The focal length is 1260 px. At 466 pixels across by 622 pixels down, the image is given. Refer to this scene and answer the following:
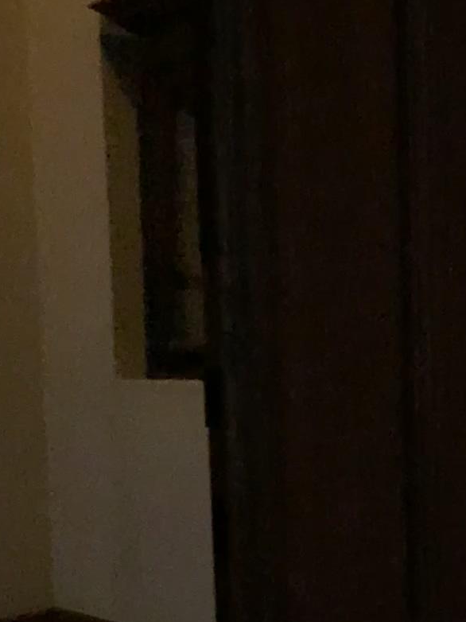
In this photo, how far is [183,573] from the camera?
354cm

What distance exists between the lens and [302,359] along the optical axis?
2.98ft

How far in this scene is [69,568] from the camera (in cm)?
402

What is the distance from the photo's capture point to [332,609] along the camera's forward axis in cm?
94

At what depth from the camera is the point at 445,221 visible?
1034mm

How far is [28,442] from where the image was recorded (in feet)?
13.0

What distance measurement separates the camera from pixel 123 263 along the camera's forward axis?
3.80m

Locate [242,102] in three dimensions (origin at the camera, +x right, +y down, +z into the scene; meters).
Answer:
(0.01, -0.14, 0.87)

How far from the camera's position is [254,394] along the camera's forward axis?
861 mm

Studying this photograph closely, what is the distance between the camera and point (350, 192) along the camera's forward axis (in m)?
0.97
